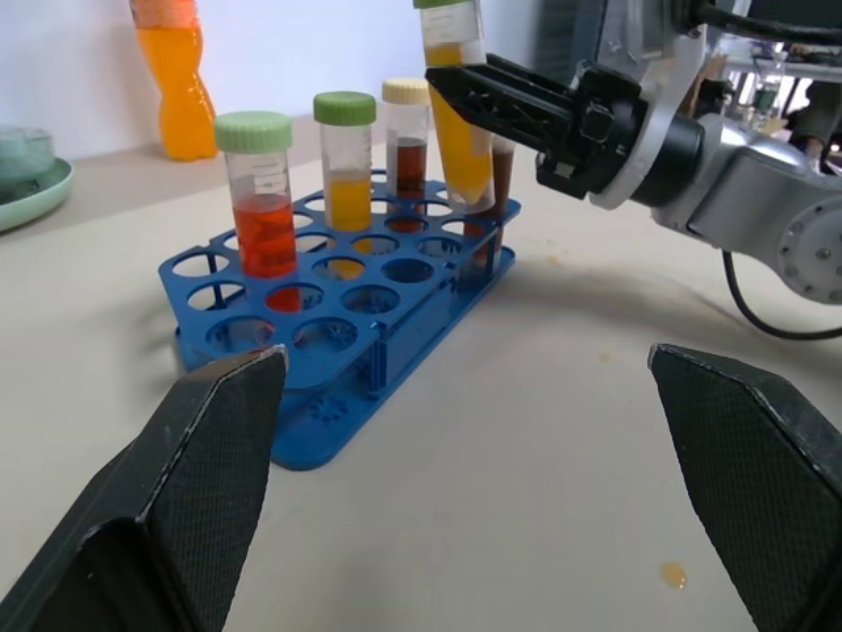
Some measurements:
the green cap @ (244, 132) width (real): 0.03 m
